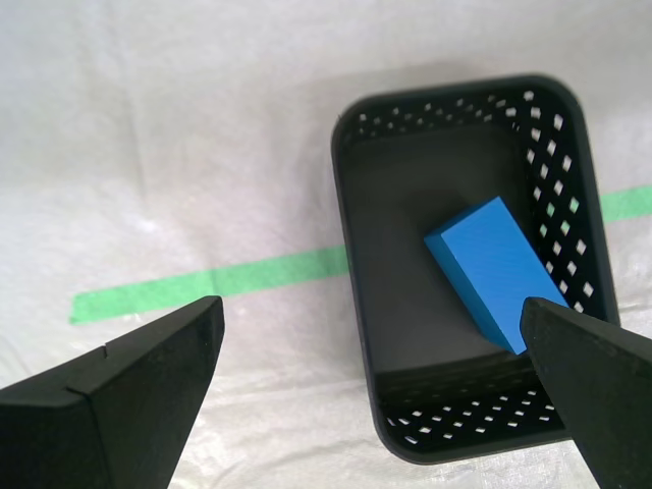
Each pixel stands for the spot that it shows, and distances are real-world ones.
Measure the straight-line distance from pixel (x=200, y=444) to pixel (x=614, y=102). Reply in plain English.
Approximately 36.1 cm.

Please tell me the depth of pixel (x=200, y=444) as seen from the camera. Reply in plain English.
Approximately 25.7 cm.

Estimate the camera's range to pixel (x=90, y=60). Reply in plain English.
Pixel (x=90, y=60) sits about 25.7 cm away.

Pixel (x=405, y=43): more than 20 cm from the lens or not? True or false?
true

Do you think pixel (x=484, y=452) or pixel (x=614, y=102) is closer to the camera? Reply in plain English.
Should be pixel (x=484, y=452).

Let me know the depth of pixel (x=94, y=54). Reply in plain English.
It's about 25.7 cm away.

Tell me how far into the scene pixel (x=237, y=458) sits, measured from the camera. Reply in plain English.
Roughly 25.8 cm from the viewpoint.

